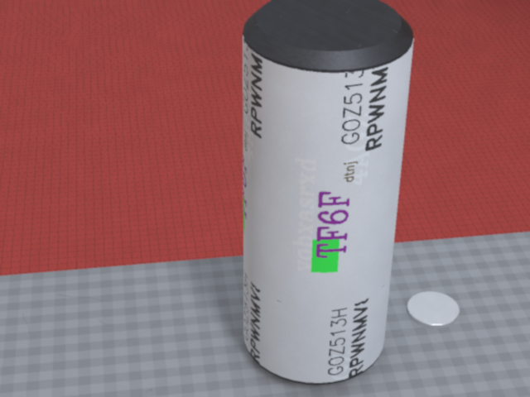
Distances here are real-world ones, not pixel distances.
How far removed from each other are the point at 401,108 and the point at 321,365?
10.0 cm

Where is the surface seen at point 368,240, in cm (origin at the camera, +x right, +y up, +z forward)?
(3.4, -1.4, 34.4)

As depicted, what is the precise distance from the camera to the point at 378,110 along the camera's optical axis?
31.7 centimetres

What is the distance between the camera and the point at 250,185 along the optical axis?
1.131ft

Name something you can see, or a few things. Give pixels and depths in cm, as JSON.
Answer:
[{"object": "coin", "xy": [433, 309], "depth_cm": 41.3}]

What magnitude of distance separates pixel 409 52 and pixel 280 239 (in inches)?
2.92

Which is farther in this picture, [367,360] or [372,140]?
[367,360]

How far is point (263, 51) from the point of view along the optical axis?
31.2cm

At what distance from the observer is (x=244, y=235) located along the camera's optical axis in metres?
0.36

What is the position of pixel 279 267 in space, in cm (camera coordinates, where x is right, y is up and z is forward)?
(0.5, -2.3, 35.0)

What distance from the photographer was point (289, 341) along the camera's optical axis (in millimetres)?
366

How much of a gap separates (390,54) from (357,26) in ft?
0.05

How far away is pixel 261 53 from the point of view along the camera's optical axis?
0.31 metres

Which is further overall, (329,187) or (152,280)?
(152,280)

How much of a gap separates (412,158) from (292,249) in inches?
55.58

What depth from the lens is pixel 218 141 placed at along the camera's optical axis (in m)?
1.77

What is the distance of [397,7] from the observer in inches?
88.02

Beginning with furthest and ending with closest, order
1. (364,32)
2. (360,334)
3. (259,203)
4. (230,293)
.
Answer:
(230,293), (360,334), (259,203), (364,32)
